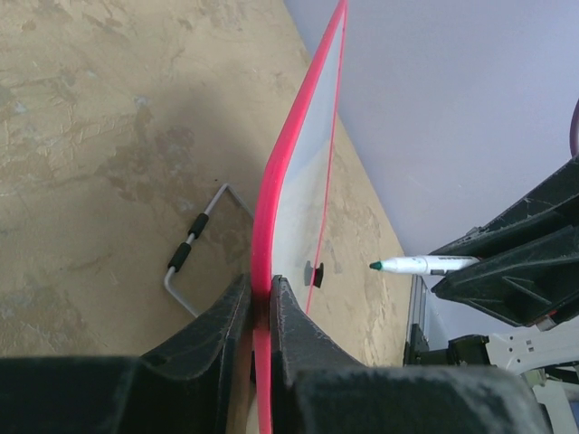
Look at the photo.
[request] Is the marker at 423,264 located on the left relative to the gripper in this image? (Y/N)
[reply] N
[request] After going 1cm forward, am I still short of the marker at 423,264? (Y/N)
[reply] Y
